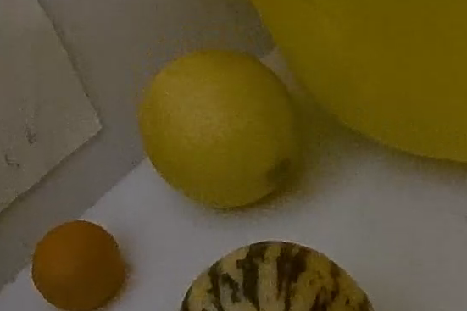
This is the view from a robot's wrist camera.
### A list of the two items meant to run from left to right was accidentally written right to left. Which item heads that mistaken list, the lemon at pixel (214, 118) or the orange fruit at pixel (78, 271)?
a) the orange fruit b) the lemon
b) the lemon

### Which direction, left or right, would a camera pan that heads away from the orange fruit at pixel (78, 271)?
a) right b) left
a) right

